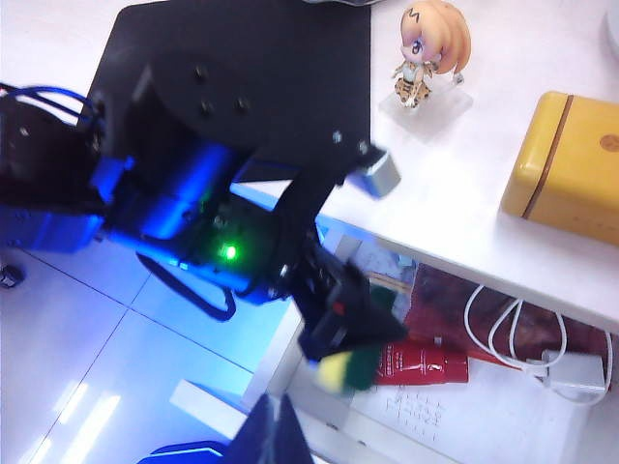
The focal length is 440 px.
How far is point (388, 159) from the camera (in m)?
0.266
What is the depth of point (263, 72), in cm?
46.0
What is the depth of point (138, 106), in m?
0.189
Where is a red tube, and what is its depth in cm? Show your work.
Position in the image: (409, 362)
Edge pixels: (380, 362), (466, 362)
Size in the image = 466 - 380 = 86 px
True size: about 8.4 cm
Depth = focal length * true size / size in the image = 440 * 8.4 / 86 = 43.0 cm
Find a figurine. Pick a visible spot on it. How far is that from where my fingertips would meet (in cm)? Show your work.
Where the fingertips would meet: pixel (274, 401), depth: about 9.6 cm
Figurine: pixel (435, 31), depth: about 32.2 cm
Forward = object depth - fingertip depth = 32.2 - 9.6 = 22.6 cm
Right of the fingertips: about 9.7 cm
Down from the fingertips: about -18.2 cm
Total distance = sqrt(forward^2 + right^2 + down^2) = sqrt(22.6^2 + 9.7^2 + (-18.2)^2) = 30.6 cm
